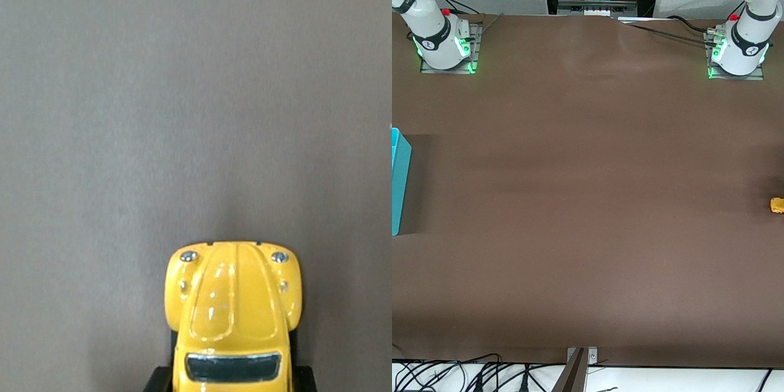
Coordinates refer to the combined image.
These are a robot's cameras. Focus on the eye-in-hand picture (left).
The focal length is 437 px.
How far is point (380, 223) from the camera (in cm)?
16.7
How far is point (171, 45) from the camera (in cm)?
16.4
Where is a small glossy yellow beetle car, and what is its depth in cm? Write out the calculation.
Pixel: (232, 372)
Edges: (174, 365), (291, 365)
Apparent size = 291 - 174 = 117 px
Real size ≈ 3.7 cm
Depth = focal length × real size / apparent size = 437 × 3.7 / 117 = 13.8 cm
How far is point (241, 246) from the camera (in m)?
0.148
